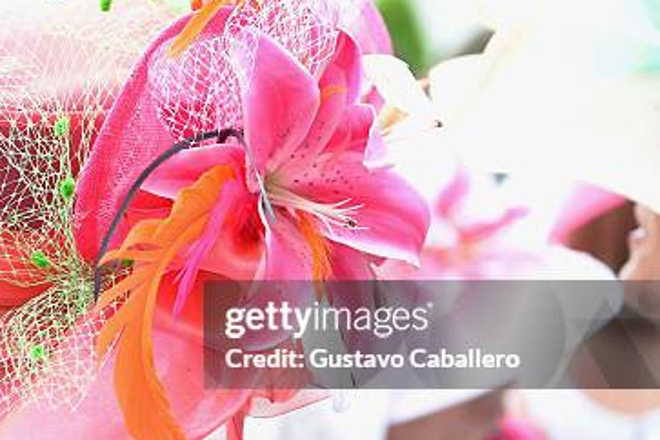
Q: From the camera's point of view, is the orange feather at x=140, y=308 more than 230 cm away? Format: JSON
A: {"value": false}
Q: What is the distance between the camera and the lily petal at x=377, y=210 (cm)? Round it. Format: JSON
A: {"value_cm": 102}
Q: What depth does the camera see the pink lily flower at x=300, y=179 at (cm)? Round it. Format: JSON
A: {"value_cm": 101}
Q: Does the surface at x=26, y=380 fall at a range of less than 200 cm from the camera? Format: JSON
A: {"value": true}
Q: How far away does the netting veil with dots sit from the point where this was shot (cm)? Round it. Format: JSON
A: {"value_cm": 101}
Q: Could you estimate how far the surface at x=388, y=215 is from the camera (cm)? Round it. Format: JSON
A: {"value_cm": 102}
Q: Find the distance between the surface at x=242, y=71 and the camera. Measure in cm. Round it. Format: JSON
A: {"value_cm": 98}
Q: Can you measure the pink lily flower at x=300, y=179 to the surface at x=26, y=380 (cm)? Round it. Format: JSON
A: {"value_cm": 19}
